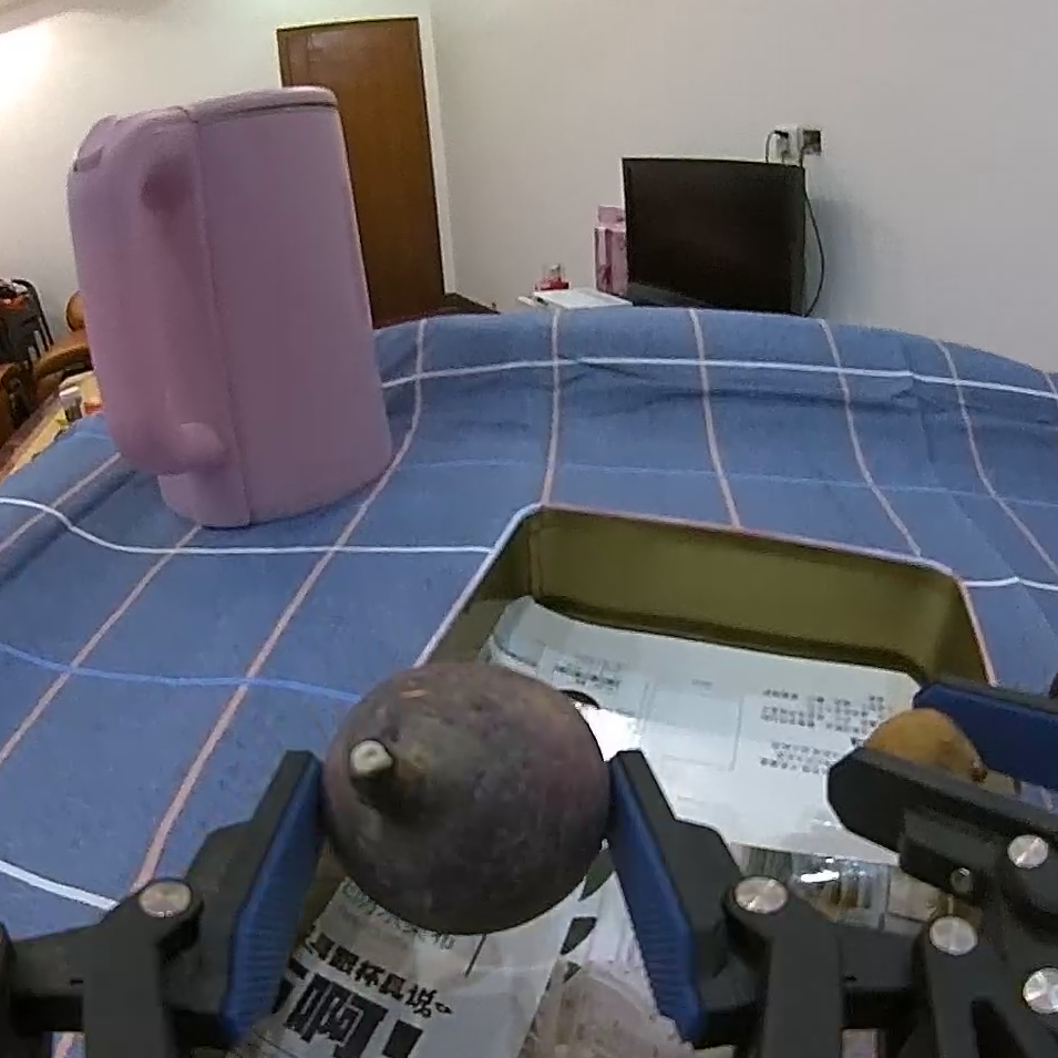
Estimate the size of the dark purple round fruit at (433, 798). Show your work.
Actual size ≈ 4.5 cm
Endpoints: (322, 798), (608, 798)
Size in the image = 608 - 322 = 286 px
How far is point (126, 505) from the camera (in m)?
0.34
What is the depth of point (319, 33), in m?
2.94
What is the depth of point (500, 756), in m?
0.10
